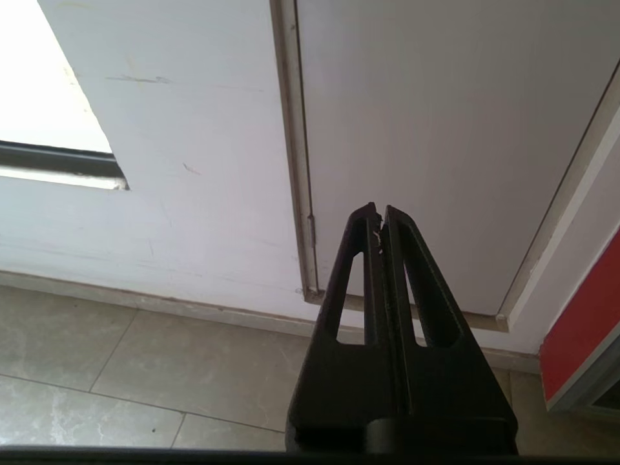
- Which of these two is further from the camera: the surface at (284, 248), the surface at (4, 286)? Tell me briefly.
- The surface at (4, 286), I'd say.
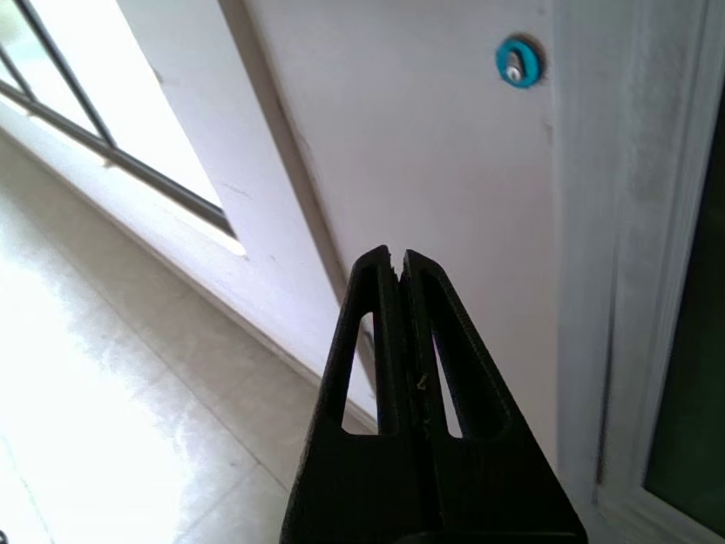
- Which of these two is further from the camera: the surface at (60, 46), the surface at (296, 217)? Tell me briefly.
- The surface at (60, 46), I'd say.
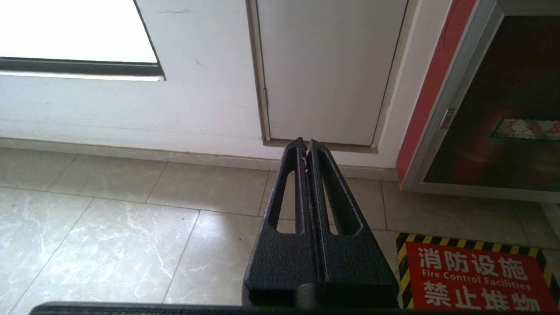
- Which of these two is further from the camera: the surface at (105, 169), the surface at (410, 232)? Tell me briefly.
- The surface at (105, 169), I'd say.
